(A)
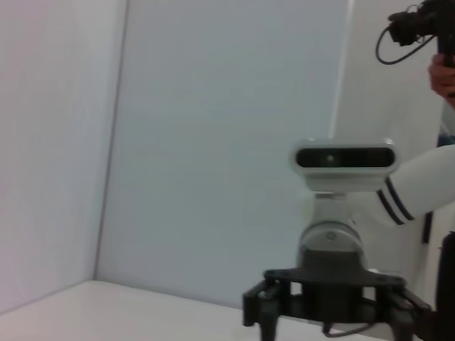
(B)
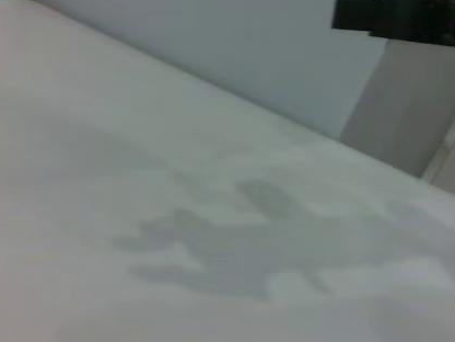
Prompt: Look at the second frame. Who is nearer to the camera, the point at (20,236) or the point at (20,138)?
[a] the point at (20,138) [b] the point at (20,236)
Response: b

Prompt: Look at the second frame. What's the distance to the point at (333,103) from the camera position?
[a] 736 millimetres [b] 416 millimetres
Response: a

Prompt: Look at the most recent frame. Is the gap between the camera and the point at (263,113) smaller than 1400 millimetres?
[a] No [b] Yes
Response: b

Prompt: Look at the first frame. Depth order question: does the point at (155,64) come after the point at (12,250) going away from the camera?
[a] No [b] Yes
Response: b

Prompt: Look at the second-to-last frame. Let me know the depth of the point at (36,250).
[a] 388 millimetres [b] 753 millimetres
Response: b

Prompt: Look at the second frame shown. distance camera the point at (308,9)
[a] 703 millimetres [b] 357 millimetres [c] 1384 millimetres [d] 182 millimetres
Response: a

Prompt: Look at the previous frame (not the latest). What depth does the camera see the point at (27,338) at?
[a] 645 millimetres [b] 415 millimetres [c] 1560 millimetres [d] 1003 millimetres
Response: a

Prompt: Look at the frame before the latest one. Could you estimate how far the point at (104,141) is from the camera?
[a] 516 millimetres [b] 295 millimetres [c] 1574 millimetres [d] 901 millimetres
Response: d

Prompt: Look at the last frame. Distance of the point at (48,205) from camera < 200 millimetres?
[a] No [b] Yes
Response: a

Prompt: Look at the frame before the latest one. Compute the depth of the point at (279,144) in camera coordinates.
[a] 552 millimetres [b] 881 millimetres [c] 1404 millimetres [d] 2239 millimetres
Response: b

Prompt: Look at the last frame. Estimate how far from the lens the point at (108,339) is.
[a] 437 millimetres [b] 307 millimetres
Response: b

